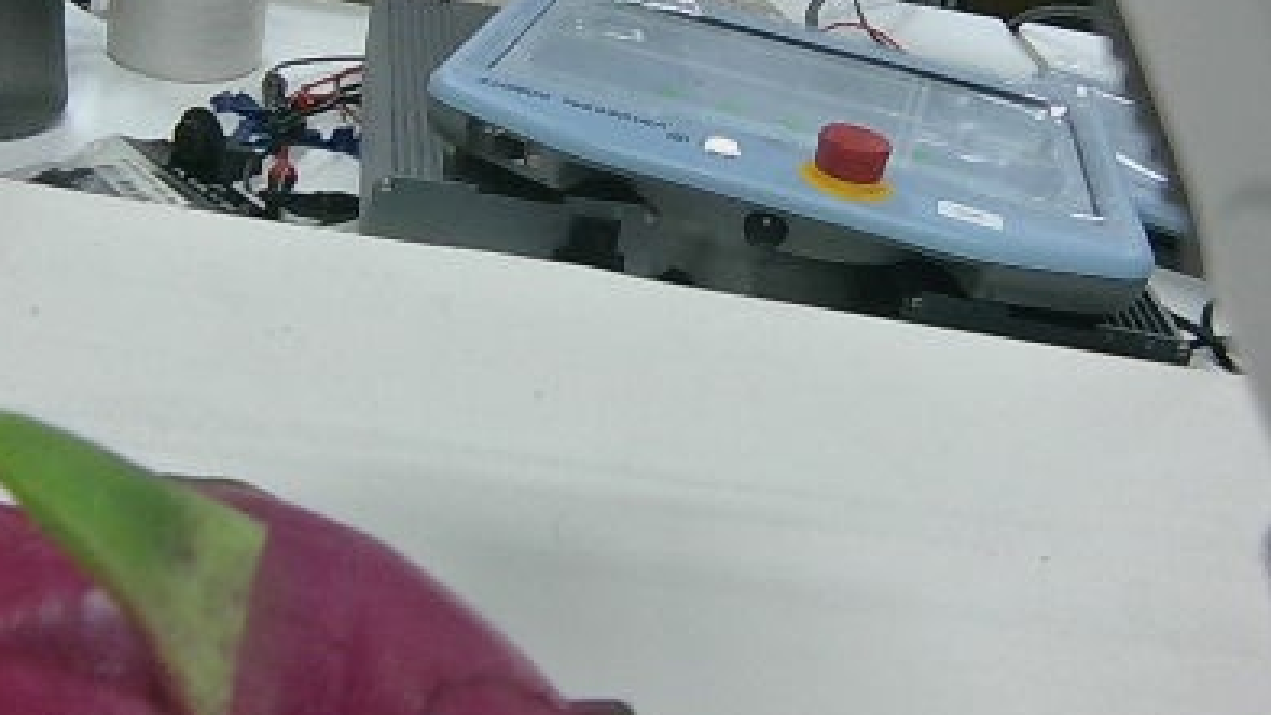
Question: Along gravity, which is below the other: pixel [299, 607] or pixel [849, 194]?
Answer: pixel [849, 194]

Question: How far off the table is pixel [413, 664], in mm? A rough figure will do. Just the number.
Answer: 97

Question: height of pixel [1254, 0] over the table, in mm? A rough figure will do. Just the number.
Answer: 230

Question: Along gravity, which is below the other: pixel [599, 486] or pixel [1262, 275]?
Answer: pixel [599, 486]

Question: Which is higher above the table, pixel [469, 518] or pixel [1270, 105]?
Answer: pixel [1270, 105]

